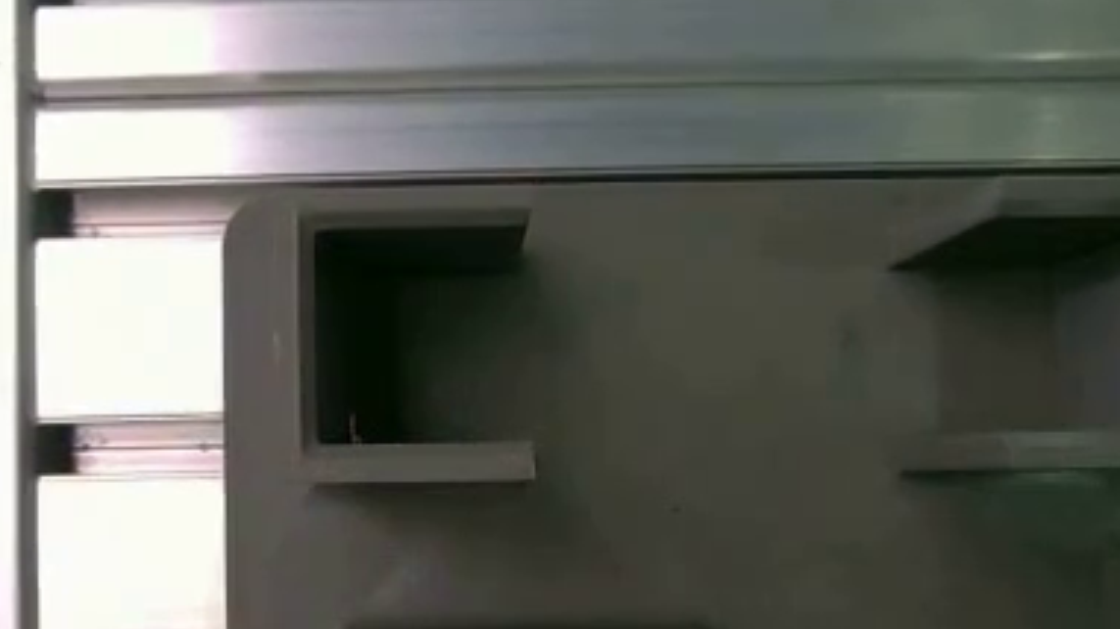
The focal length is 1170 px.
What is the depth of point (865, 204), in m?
0.19
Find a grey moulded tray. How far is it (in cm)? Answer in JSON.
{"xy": [1086, 304], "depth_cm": 17.6}
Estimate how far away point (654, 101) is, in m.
0.20
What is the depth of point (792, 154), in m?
0.20
